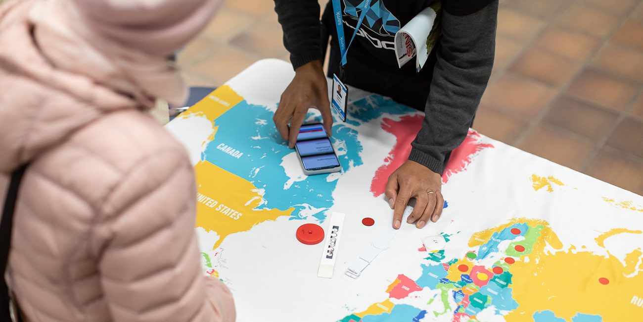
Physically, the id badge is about 0.1 m in length.
